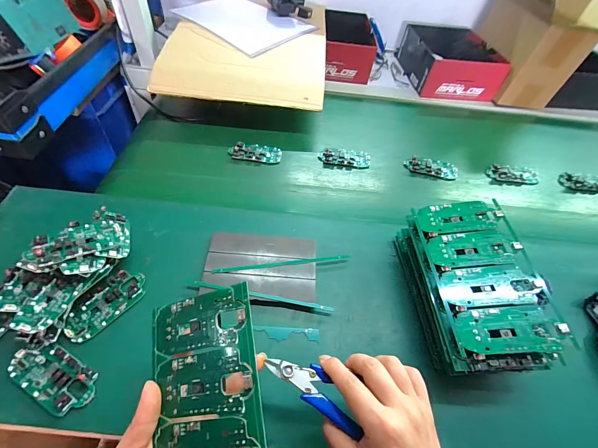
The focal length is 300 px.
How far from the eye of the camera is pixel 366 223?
0.491 m

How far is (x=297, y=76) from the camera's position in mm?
600

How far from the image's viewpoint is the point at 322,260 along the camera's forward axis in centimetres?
42.1

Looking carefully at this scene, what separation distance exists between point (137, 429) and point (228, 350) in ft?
0.305

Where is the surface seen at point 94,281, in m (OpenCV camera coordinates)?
(-0.252, 0.072, 0.357)

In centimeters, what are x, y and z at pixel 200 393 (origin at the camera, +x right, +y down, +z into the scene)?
(-8.0, 13.7, 23.6)

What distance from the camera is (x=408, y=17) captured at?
0.843 metres

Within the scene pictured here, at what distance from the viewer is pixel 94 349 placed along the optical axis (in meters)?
0.327

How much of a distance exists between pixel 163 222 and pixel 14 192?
0.235 meters

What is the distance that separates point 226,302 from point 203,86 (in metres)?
0.484

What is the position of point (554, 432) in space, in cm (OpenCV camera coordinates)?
(36.1, 29.6, 43.5)

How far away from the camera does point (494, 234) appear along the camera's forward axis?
37.4cm

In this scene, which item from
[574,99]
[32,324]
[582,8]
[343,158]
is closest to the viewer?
[32,324]

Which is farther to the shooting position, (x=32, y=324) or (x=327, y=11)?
(x=327, y=11)

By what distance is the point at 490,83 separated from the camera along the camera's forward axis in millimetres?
720

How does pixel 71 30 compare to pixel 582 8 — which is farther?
pixel 582 8

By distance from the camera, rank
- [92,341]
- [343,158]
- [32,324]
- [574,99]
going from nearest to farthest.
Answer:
1. [32,324]
2. [92,341]
3. [343,158]
4. [574,99]

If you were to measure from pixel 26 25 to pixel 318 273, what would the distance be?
662 mm

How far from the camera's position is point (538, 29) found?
0.626 m

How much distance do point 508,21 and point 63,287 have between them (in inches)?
39.26

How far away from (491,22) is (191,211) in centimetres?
85.1

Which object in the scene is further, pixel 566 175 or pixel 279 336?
pixel 566 175

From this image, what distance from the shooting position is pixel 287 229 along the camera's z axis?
0.454 meters
